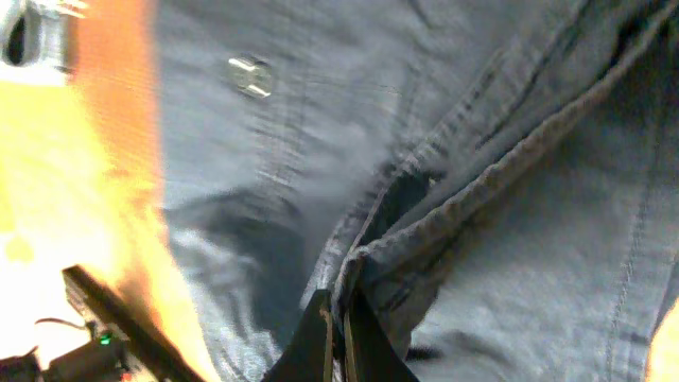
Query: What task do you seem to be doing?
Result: You seem to be handling a garment, perhaps to fold it or spread it out.
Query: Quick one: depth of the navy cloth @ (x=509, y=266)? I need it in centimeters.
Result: 15
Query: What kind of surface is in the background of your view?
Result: It is a bright orange-yellow surface that looks blurry and partly washed out by light.
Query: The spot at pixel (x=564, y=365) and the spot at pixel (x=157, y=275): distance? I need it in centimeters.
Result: 37
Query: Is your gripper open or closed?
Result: Your gripper looks closed, with its dark fingertips together at the bottom of the view.
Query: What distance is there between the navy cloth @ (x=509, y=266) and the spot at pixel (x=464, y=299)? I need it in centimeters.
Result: 3
